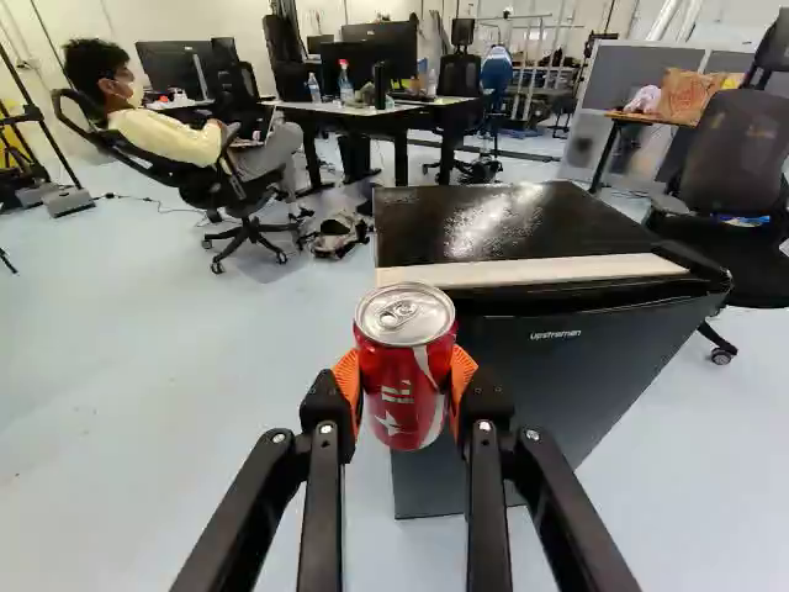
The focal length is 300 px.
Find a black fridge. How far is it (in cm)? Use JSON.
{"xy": [530, 370], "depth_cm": 44.2}
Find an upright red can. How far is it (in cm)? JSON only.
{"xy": [404, 370], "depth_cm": 15.6}
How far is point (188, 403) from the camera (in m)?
1.13
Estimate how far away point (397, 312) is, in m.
0.16
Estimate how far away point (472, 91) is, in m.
2.53
